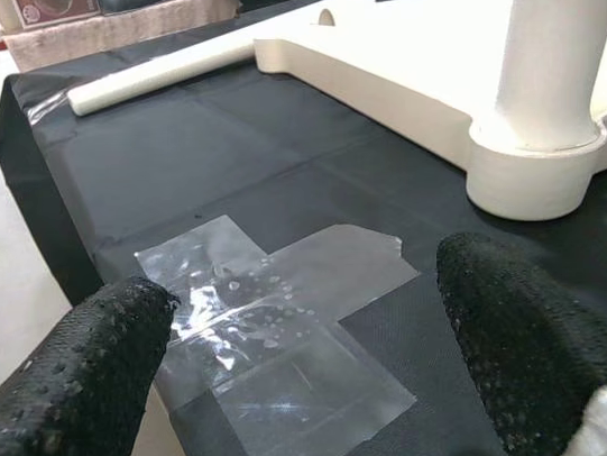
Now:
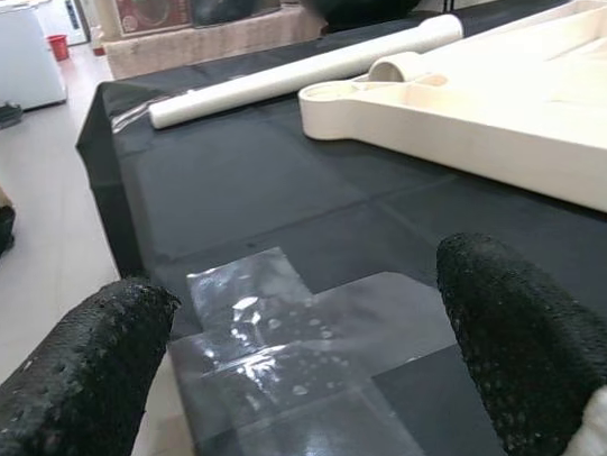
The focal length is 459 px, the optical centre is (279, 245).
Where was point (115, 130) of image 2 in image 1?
[32, 122]
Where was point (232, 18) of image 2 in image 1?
[143, 3]
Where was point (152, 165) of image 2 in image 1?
[79, 152]
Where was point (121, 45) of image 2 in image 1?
[24, 38]
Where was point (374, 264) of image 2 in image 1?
[324, 219]
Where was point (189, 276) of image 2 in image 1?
[138, 254]
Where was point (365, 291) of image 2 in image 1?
[319, 244]
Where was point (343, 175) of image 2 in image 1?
[281, 141]
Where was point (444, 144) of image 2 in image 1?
[375, 101]
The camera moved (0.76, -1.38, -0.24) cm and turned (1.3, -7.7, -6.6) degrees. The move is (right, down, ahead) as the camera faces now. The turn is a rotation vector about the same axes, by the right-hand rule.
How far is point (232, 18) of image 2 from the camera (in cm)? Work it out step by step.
Match in image 1: (143, 3)
Lens distortion: small
Corrected for the turn = (143, 3) rotated by (-1.3, 7.7, 6.6) degrees = (236, 12)
Parallax in y = 12 − 18 = -6 px, too small to triangulate
Estimated depth ≈ 114.9 cm
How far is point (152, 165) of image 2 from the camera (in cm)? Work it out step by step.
Match in image 1: (79, 152)
Lens distortion: small
Corrected for the turn = (79, 152) rotated by (-1.3, 7.7, 6.6) degrees = (160, 149)
Parallax in y = 149 − 165 = -16 px
Pixels from centre = 149 − 245 = -96 px
Depth = (focal length × move down − pixels from centre × move ahead) / parallax = (459 × (-1.38) − (-96) × (-0.24)) / (-16) = (-633.42 − 23.04) / (-16) = -656.46 / (-16) = 41.0 cm
